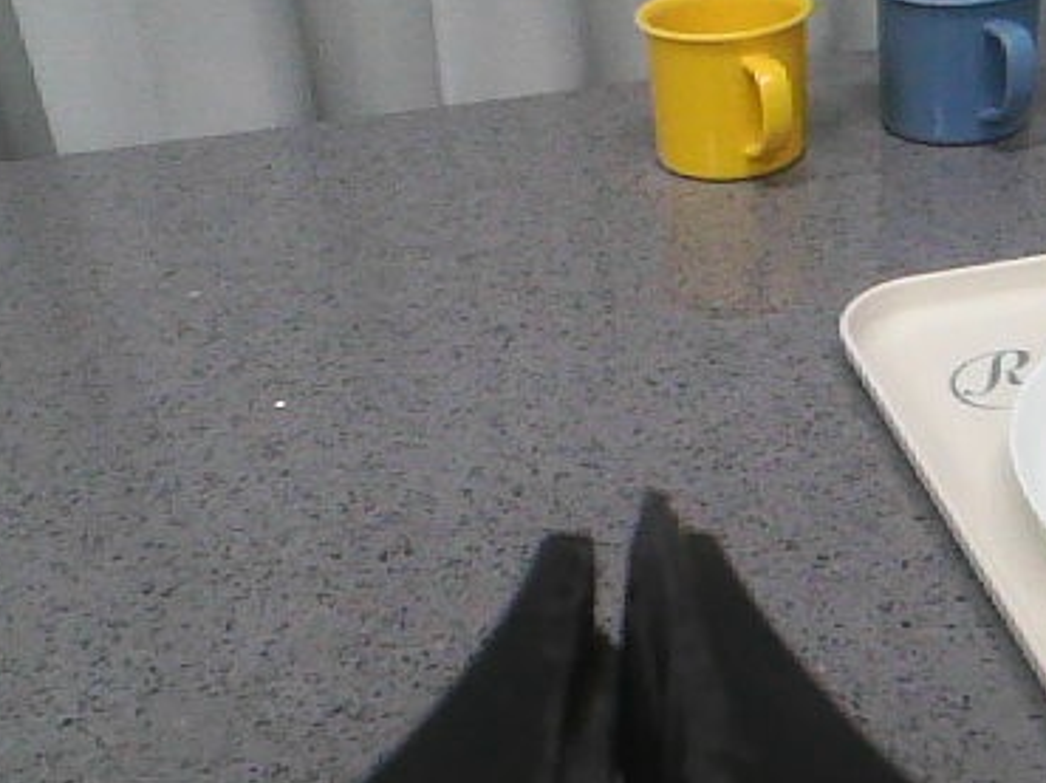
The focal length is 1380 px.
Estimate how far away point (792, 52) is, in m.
0.587
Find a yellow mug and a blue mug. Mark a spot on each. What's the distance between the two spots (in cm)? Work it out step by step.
Yellow mug: at (730, 40), depth ≈ 57.1 cm
Blue mug: at (956, 12), depth ≈ 58.6 cm
Offset in the image plane ≈ 9.7 cm
Depth offset = 58.6 - 57.1 = 1.5 cm
Distance = sqrt(offset in the image plane^2 + depth offset^2) = sqrt(9.7^2 + 1.5^2) = 9.8 cm
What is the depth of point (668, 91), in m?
0.603
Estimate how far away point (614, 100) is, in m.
0.716
